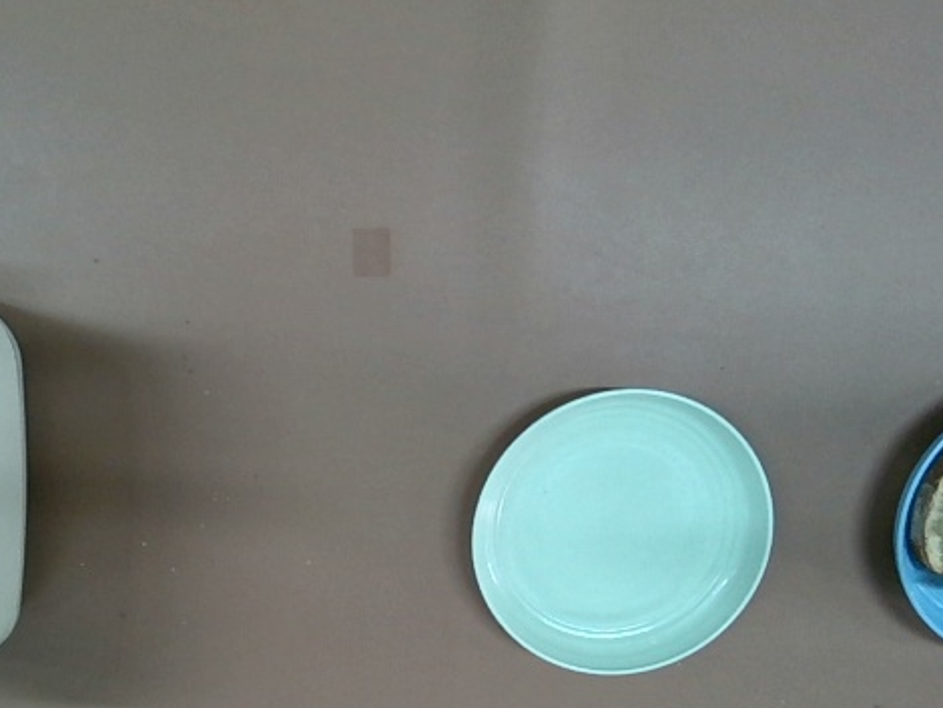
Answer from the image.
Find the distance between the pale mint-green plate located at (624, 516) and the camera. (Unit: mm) 528 millimetres.
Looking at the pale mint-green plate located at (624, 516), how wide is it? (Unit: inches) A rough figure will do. 8 inches.
